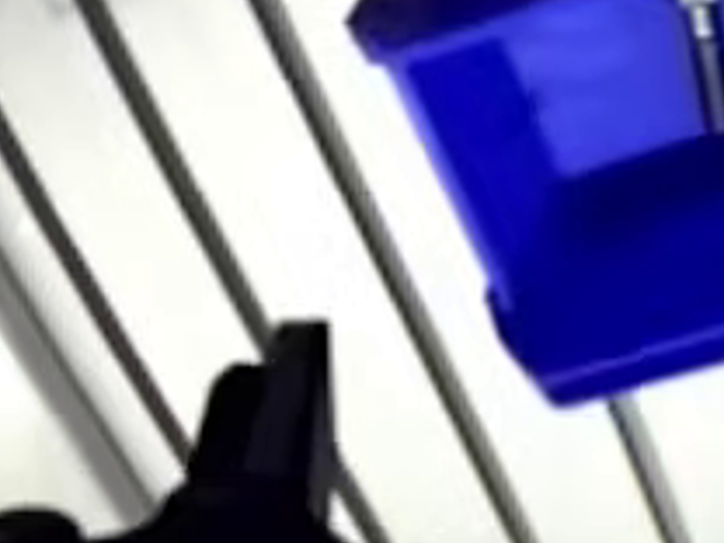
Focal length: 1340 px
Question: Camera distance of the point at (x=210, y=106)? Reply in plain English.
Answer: The camera is 385 millimeters from the point at (x=210, y=106).

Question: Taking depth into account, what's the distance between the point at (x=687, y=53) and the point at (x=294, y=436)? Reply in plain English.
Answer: They're about 238 millimeters apart.

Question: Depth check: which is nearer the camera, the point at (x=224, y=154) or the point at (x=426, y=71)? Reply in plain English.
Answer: Going with the point at (x=426, y=71).

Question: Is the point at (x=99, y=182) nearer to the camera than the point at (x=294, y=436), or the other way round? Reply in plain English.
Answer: The point at (x=294, y=436) is the nearer one.

